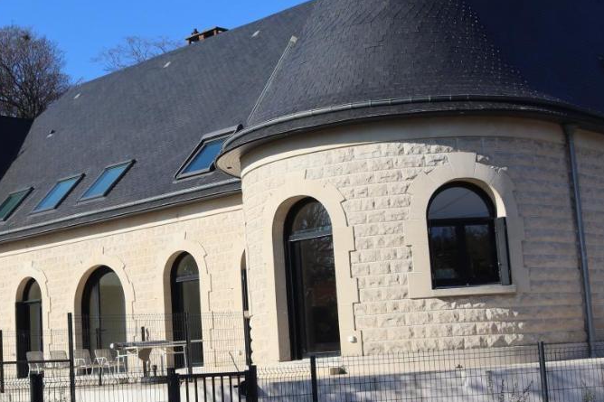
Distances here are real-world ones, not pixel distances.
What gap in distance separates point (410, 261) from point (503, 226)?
4.57 ft

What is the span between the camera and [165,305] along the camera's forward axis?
70.3 ft

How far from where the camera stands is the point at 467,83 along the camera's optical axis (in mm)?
15716

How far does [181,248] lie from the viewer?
2106 centimetres

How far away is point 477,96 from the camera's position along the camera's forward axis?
50.7 feet

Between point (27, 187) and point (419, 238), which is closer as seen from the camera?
point (419, 238)

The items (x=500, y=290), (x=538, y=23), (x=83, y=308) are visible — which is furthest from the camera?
(x=83, y=308)

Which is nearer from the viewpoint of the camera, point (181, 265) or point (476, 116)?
point (476, 116)

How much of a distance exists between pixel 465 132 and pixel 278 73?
3.79m

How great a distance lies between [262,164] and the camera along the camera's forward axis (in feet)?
55.4

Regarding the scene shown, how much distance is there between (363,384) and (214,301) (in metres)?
6.86

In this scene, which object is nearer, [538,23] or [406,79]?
[406,79]

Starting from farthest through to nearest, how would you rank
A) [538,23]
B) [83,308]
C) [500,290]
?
[83,308] → [538,23] → [500,290]

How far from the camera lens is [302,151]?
16.2 metres

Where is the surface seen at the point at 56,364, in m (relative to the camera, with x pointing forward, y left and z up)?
(21.09, 4.75, -3.17)

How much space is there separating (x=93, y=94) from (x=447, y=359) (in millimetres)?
17158

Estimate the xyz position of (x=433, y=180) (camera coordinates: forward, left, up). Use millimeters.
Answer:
(15475, -1836, 296)

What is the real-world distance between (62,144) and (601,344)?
15.9m

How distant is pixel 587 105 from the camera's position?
1727 centimetres

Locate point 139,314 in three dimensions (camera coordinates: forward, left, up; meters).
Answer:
(21.86, 3.25, -2.28)

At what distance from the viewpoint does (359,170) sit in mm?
15679

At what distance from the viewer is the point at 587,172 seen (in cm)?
1691

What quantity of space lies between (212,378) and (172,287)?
35.5 feet
